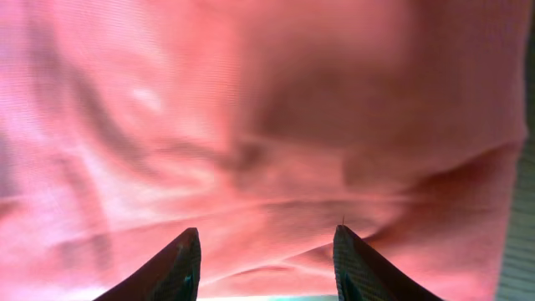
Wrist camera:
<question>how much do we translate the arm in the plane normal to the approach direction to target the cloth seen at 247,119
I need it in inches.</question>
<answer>Left 0.3 inches, up 1.4 inches</answer>
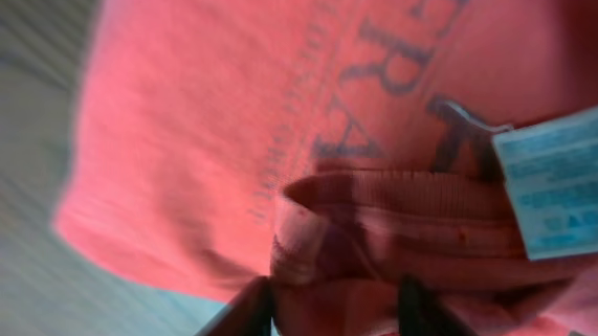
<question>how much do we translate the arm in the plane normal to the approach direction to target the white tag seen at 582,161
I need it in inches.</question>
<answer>Right 2.5 inches, up 1.5 inches</answer>
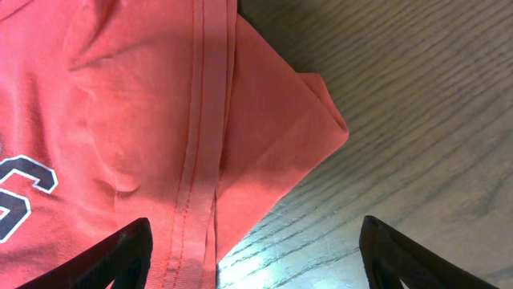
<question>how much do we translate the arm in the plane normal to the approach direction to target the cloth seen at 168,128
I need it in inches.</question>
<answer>Left 2.0 inches, up 0.6 inches</answer>
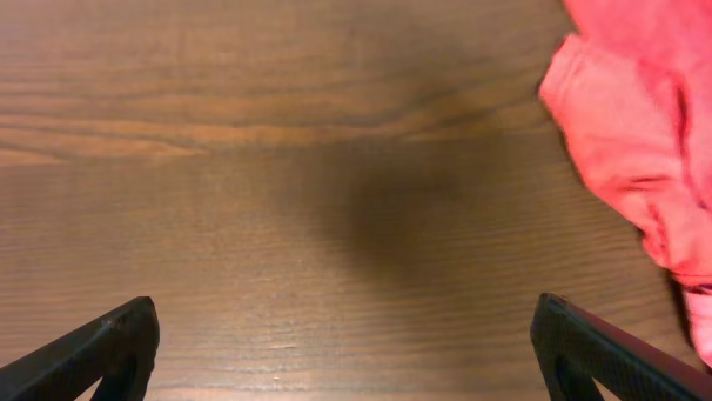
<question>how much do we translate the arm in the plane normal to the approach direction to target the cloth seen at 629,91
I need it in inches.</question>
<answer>Right 8.4 inches, up 0.8 inches</answer>
